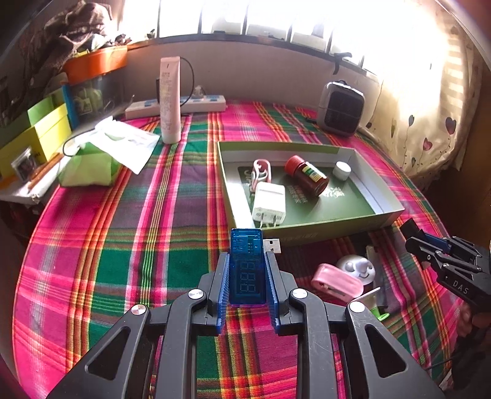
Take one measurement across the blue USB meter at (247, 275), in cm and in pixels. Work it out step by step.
True span ~ 5.0 cm
Endpoints: (246, 228), (248, 305)
Span in the image = sqrt((248 - 246)**2 + (305 - 228)**2) = 77 px
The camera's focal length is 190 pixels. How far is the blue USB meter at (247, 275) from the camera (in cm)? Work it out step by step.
Depth = focal length * true span / span in the image = 190 * 5.0 / 77 = 12.3 cm
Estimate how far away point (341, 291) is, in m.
0.13
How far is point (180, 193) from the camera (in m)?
0.21
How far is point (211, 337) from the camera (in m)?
0.12
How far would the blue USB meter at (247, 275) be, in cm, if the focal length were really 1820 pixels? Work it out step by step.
Depth = focal length * true span / span in the image = 1820 * 5.0 / 77 = 118.2 cm
